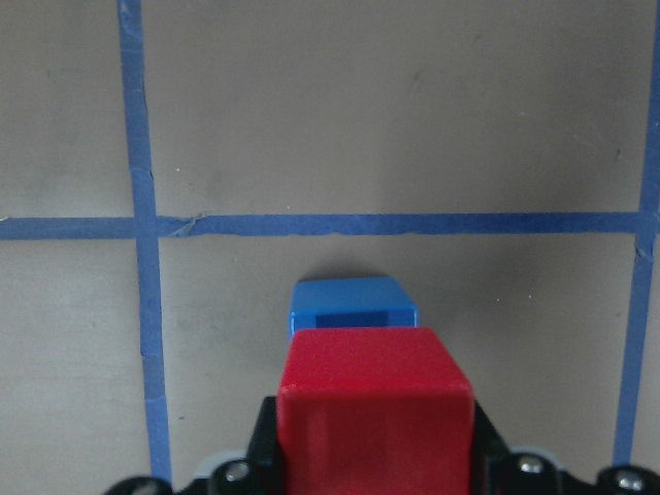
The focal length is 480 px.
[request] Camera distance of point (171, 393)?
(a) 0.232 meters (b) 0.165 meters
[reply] a
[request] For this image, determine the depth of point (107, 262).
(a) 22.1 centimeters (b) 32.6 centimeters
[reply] a
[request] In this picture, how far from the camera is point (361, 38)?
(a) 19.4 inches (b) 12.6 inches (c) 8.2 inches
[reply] c
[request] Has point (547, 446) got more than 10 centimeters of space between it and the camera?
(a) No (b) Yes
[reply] b
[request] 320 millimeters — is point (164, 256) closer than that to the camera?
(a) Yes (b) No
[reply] a
